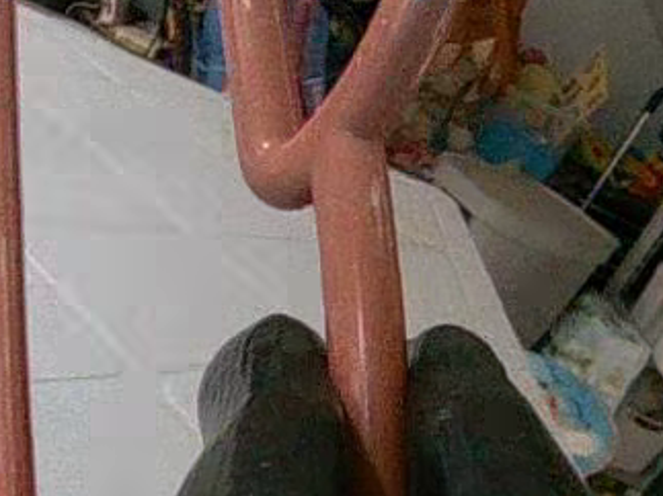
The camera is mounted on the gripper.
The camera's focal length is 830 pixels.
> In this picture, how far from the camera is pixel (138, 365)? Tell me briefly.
Measured from the camera, pixel (138, 365) is 329 mm away.
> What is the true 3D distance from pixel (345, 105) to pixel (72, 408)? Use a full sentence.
The real-world distance between pixel (345, 105) and pixel (72, 408) is approximately 228 mm.
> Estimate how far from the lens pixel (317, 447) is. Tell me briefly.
By my estimate, pixel (317, 447) is 68 mm from the camera.
